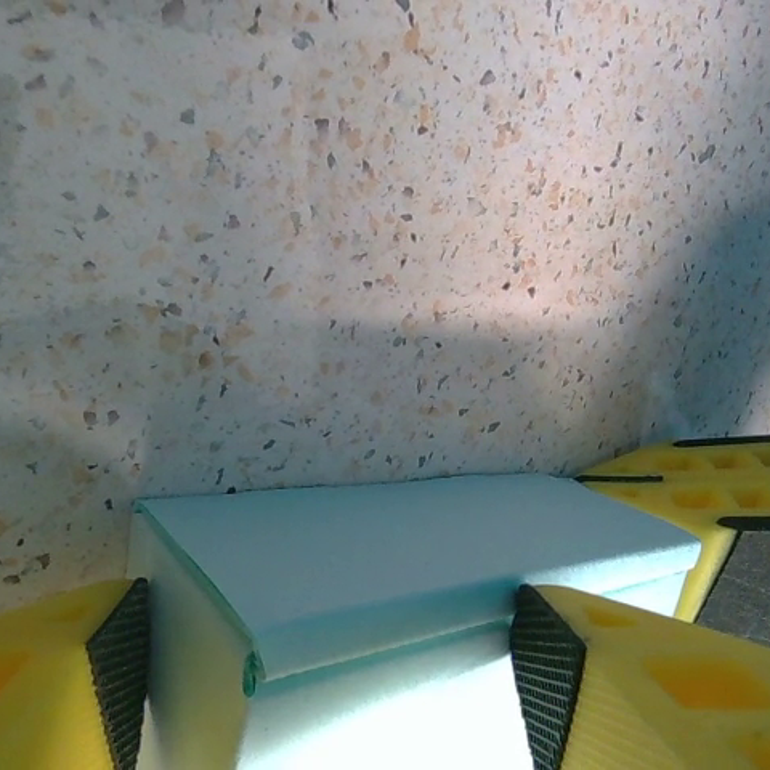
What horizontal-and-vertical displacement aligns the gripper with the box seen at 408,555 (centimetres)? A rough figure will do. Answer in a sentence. It needs 1 cm to the right and 1 cm up.
